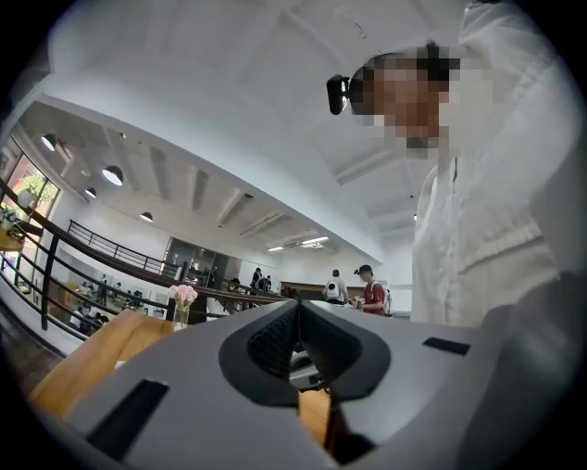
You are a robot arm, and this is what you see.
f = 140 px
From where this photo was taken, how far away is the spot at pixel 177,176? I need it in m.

3.67

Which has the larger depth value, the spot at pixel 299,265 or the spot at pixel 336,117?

spot at pixel 299,265

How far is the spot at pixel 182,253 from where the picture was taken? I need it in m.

5.09

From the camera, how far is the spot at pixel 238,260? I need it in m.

6.49

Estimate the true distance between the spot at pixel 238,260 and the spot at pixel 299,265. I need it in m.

2.97

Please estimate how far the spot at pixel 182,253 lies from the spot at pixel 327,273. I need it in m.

6.20

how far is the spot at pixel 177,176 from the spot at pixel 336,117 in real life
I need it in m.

4.93

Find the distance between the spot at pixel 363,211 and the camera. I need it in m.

3.55

